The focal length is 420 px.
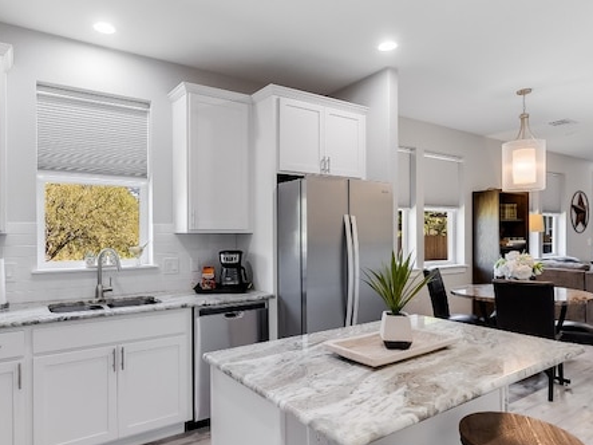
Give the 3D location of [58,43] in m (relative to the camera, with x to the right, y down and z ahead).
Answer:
(-1.74, -1.30, 2.98)

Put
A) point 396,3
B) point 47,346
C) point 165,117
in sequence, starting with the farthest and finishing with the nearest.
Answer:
point 165,117
point 396,3
point 47,346

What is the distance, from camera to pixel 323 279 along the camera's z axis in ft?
10.3

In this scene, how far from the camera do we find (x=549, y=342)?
1826mm

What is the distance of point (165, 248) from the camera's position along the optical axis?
11.1 feet

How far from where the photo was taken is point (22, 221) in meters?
2.77

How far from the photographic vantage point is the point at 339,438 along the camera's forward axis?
977 millimetres

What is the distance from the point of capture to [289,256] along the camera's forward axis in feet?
10.5

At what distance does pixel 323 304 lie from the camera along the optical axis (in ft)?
10.3

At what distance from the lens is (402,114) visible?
536cm

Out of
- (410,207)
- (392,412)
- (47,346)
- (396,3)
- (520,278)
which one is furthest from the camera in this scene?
(410,207)

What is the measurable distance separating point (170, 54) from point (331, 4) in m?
1.35

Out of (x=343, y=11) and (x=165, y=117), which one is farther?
(x=165, y=117)

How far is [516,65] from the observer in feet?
12.9

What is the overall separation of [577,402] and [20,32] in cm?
505

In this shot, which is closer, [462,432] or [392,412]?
[392,412]

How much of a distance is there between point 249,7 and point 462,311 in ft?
16.6

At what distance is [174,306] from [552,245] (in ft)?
25.7

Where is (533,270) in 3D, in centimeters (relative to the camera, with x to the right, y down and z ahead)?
(222, 46, 412)

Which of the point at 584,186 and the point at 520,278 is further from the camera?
the point at 584,186

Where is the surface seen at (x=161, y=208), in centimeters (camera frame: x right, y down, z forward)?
(-111, -11, 336)

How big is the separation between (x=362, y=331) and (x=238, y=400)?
0.76 metres

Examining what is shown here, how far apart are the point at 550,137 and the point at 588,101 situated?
6.14 ft
